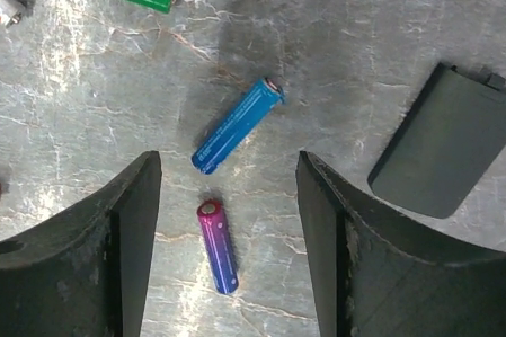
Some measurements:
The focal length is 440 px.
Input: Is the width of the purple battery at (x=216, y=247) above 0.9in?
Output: nope
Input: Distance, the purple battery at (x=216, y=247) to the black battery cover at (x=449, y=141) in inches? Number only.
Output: 4
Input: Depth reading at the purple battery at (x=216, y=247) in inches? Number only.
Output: 7
